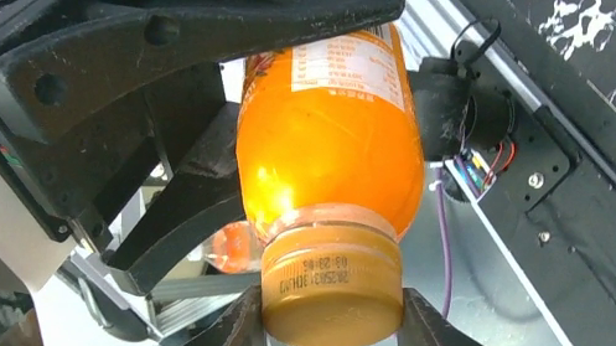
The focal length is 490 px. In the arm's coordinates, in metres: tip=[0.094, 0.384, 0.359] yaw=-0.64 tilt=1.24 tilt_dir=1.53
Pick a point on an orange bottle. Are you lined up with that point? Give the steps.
Orange bottle: at (329, 145)
Spot straight below the gripper: right of the image
Offset right in the image ≈ 0.013 m, after correcting for the viewing angle (in raw pixels, the point is left of the landing spot)
Offset up in the image ≈ 0.042 m
Image right, in the arm's axes = (cos(yaw), sin(yaw)) = (cos(-0.64), sin(-0.64)) = (0.802, -0.597)
Image up, in the arm's axes = (-sin(yaw), cos(yaw)) = (0.597, 0.802)
Move = offset right × image right + offset up × image up = 0.013 × (0.802, -0.597) + 0.042 × (0.597, 0.802) = (0.035, 0.026) m
New position = tip + move = (0.094, 0.384) + (0.035, 0.026) = (0.129, 0.410) m
Distance to move = √(0.035² + 0.026²) = 0.044 m
Lined up (within 0.02 m)? 0.044 ≥ 0.02, so no
